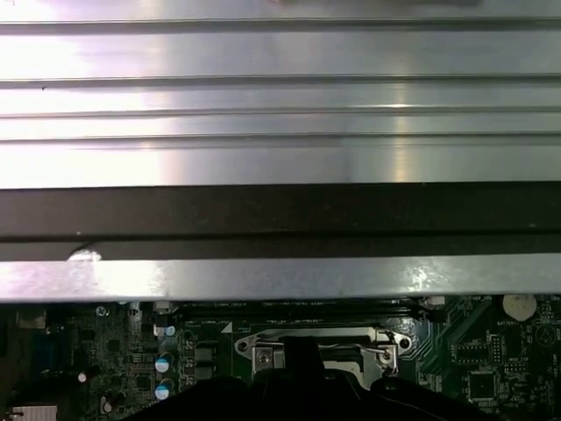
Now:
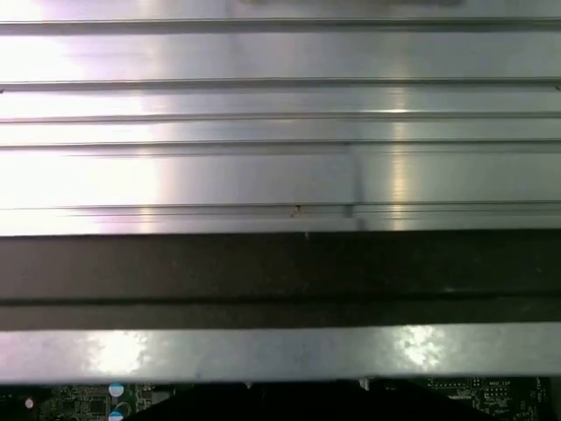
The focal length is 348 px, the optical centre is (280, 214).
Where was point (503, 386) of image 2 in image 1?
[522, 362]
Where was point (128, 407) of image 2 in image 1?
[171, 383]
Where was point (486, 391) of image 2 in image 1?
[506, 367]
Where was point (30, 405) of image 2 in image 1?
[83, 379]
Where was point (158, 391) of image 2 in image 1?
[200, 368]
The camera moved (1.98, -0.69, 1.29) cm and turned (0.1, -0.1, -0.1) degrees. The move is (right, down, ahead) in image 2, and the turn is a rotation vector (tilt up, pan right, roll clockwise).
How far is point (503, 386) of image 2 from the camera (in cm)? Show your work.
In image 1: (522, 362)
Lens distortion: small
Without the rotation = (522, 362) rotated by (-0.1, 0.1, 0.1) degrees = (523, 363)
Parallax in y = 363 - 386 = -23 px
Pixels from centre = 363 - 214 = 149 px
Depth = (focal length * move down - pixels from centre * move ahead) / parallax = (348 * (-0.69) - 149 * 1.29) / (-23) = (-240.12 - 192.21) / (-23) = -432.33 / (-23) = 18.8 cm
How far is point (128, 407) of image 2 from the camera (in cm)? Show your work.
In image 1: (171, 383)
Lens distortion: small
Without the rotation = (171, 383) rotated by (-0.1, 0.1, 0.1) degrees = (171, 383)
Parallax in x = 171 - 128 = 43 px
Pixels from centre = 171 - 280 = -109 px
Depth = (focal length * move right - pixels from centre * move ahead) / parallax = (348 * 1.98 - (-109) * 1.29) / 43 = (689.04 - (-140.61)) / 43 = 829.65 / 43 = 19.3 cm
